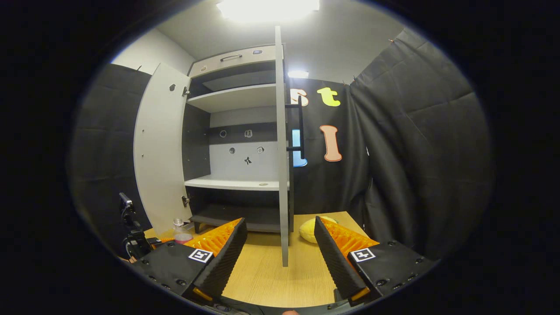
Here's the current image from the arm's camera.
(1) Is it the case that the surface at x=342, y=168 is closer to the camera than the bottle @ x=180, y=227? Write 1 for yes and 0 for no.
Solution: 0
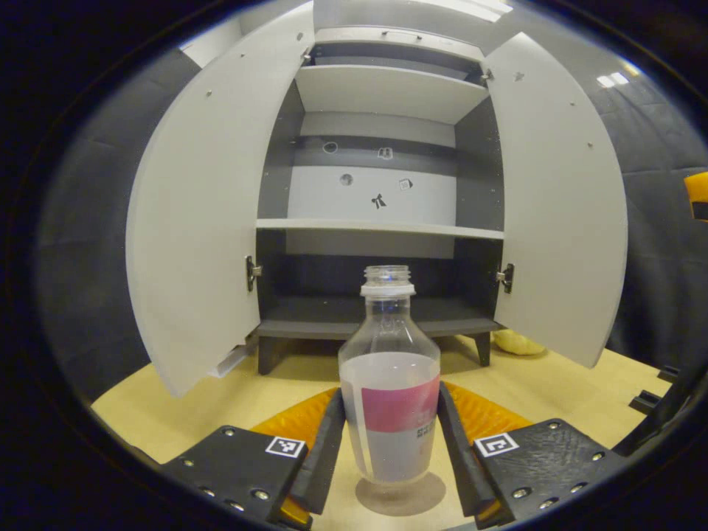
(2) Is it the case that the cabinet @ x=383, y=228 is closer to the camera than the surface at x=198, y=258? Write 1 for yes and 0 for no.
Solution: 0
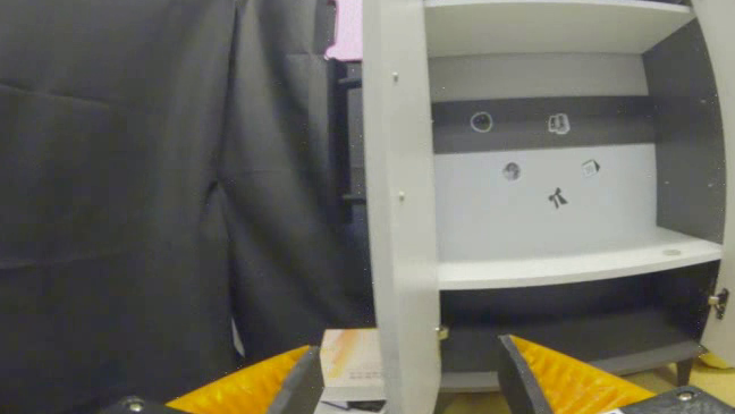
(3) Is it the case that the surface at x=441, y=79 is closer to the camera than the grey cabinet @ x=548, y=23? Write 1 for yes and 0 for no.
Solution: 0
